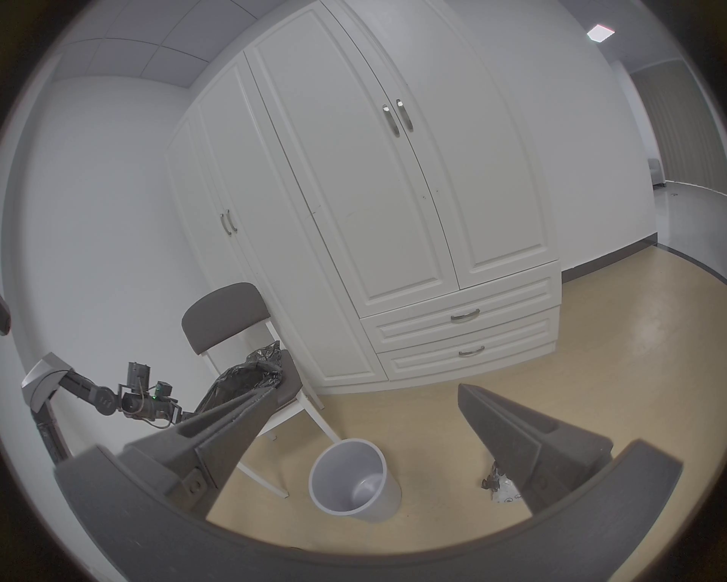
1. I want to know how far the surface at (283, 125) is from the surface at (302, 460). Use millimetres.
1364 millimetres
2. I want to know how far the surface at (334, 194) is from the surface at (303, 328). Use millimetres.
595 millimetres
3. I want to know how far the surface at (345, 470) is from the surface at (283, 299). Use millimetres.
717 millimetres
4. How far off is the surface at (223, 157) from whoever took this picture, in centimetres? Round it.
64 centimetres
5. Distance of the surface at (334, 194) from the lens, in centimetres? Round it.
62 centimetres
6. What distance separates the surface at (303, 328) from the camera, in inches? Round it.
35 inches
